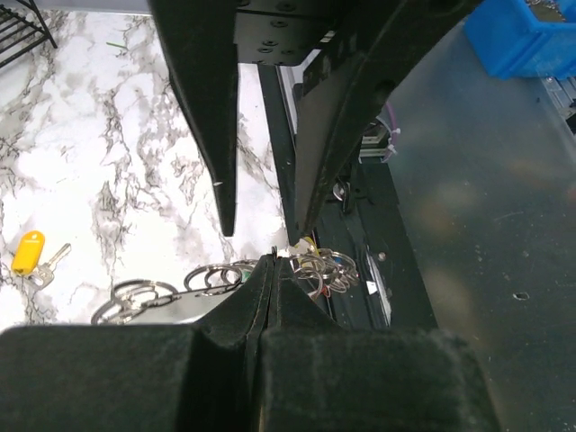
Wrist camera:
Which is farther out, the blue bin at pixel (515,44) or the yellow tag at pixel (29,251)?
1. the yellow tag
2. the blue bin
2. the blue bin
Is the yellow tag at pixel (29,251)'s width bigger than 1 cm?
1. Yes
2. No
1. Yes
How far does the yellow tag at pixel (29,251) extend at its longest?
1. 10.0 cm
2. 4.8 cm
2. 4.8 cm
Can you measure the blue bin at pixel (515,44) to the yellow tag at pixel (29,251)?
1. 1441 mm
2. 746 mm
2. 746 mm
